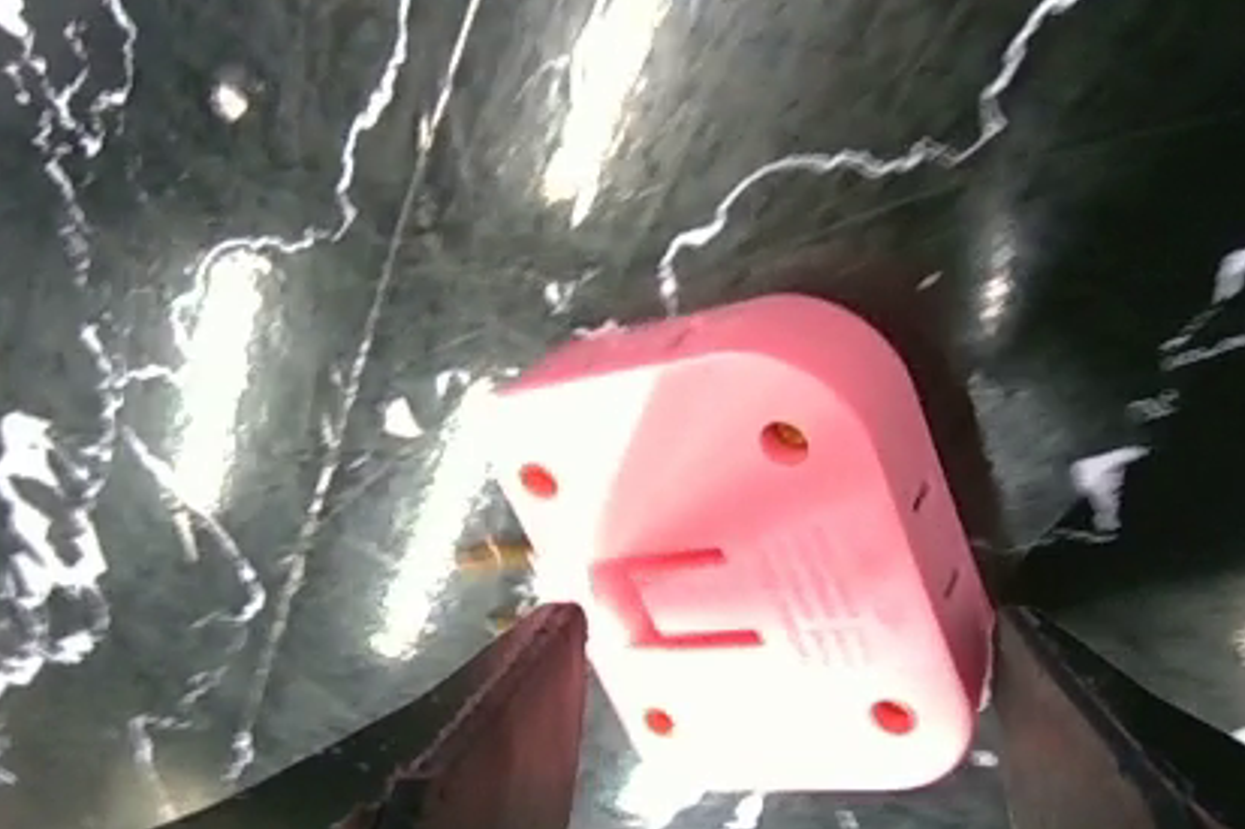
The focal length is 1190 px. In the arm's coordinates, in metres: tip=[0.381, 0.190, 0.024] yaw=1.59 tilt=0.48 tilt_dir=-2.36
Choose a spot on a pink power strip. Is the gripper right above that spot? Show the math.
Pink power strip: at (721, 477)
Going straight down, the gripper lands at: (784, 627)
Gap right in the image ≈ -0.005 m
Gap up in the image ≈ 0.025 m
Image right, in the arm's axes = (cos(yaw), sin(yaw)) = (cos(1.59), sin(1.59)) = (-0.019, 1.000)
Image up, in the arm's axes = (-sin(yaw), cos(yaw)) = (-1.000, -0.019)
Move = gap right × image right + gap up × image up = -0.005 × (-0.019, 1.000) + 0.025 × (-1.000, -0.019) = (-0.025, -0.005) m
Goal = tip + move = (0.381, 0.190) + (-0.025, -0.005) = (0.356, 0.185) m
Distance to move = √((-0.025)² + (-0.005)²) = 0.025 m
Lined up (within 0.02 m)? 0.025 ≥ 0.02, so no
